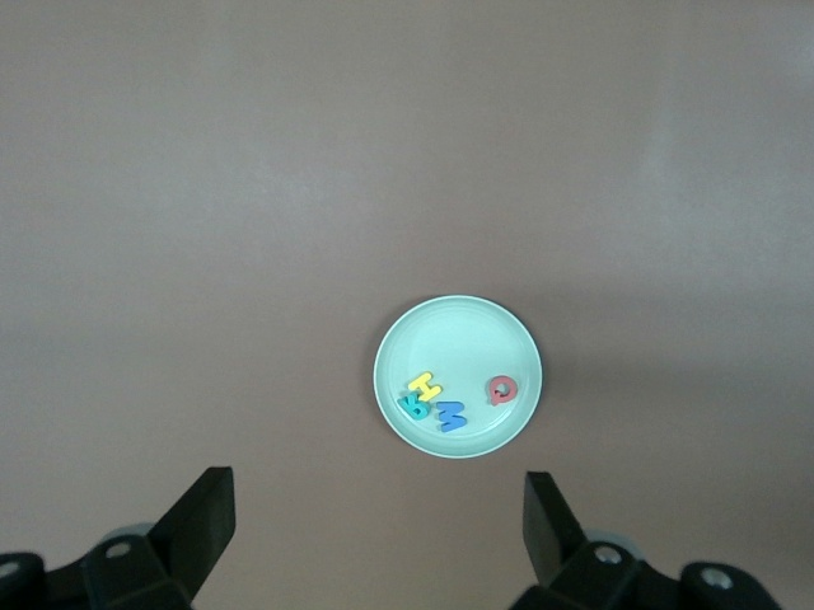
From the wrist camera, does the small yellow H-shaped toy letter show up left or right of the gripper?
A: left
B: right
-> B
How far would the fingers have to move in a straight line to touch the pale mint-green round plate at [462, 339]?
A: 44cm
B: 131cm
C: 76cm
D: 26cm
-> A
